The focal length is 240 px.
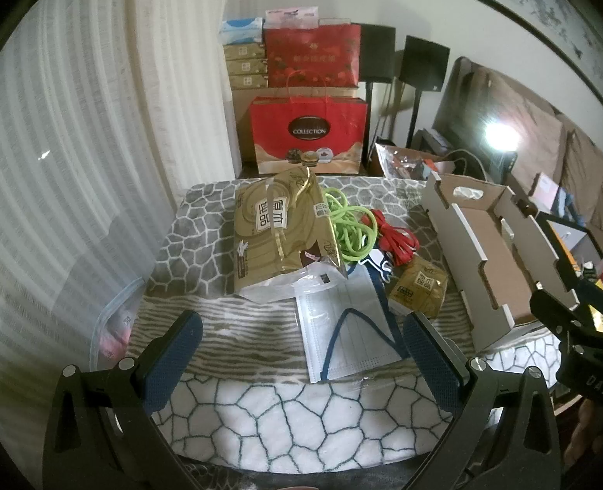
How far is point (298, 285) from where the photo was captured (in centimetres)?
21.7

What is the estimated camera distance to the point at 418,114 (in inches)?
37.27

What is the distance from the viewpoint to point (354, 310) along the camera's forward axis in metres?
0.233

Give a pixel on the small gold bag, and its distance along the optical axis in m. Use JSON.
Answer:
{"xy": [418, 290], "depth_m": 0.217}

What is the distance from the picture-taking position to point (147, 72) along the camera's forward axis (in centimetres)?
23.3

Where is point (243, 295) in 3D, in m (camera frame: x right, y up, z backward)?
(-0.054, -0.047, -0.216)

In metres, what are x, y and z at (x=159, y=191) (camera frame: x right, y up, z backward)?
(-0.274, 0.103, -0.397)

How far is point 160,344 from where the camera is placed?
0.073m

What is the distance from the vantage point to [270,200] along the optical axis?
233 mm

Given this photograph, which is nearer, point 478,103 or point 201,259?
point 201,259

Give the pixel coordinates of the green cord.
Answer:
(348, 226)

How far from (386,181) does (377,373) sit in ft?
1.030

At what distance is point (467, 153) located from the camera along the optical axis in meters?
0.648

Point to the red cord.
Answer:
(393,237)

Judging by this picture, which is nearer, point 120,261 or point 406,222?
point 406,222

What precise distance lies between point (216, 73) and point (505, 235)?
0.653 metres

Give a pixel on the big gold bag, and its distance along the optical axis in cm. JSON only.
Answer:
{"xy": [277, 231], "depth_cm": 21.6}

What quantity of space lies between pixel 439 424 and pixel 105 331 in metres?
0.592

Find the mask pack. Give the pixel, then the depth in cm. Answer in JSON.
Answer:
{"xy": [350, 331], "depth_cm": 21.8}

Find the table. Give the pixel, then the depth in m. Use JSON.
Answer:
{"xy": [304, 424], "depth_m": 0.159}

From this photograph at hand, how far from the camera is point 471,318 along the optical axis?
0.204m

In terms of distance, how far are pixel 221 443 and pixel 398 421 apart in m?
0.153

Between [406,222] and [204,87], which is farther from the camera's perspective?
[204,87]
